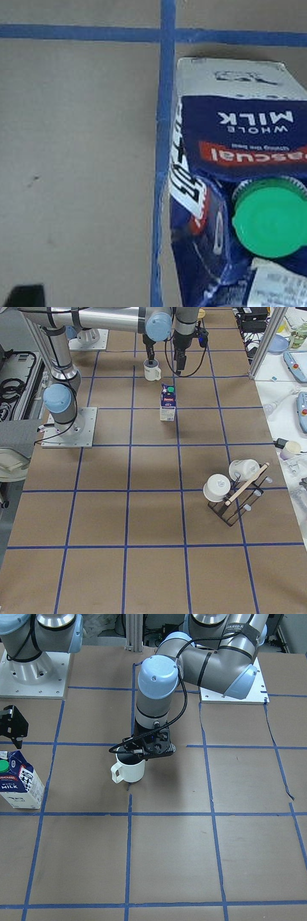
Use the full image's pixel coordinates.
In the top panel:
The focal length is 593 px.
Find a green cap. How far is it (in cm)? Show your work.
Position in the image: (277, 223)
Endpoints: (277, 177), (277, 257)
Size in the image = 257 − 177 = 80 px
Physical size ≈ 3.2 cm
Distance from the camera = focal length × physical size ÷ size in the image = 593 × 3.2 ÷ 80 = 23.7 cm
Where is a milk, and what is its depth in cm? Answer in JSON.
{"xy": [259, 195], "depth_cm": 23.3}
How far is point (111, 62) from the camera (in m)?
0.415
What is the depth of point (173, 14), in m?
0.407
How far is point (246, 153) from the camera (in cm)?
26.2
